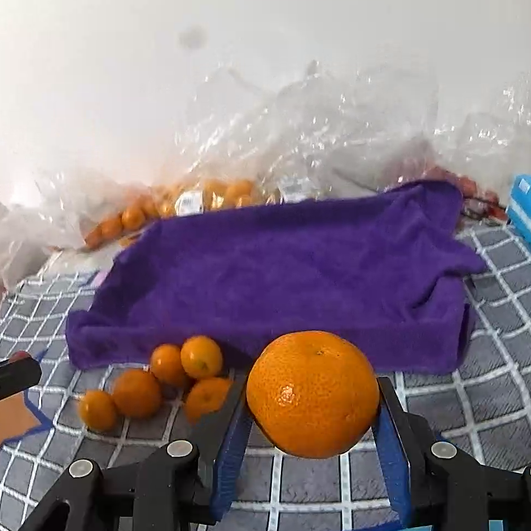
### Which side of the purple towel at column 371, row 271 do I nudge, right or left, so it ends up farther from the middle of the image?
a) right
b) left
b)

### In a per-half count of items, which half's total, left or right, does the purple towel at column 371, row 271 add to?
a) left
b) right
b)

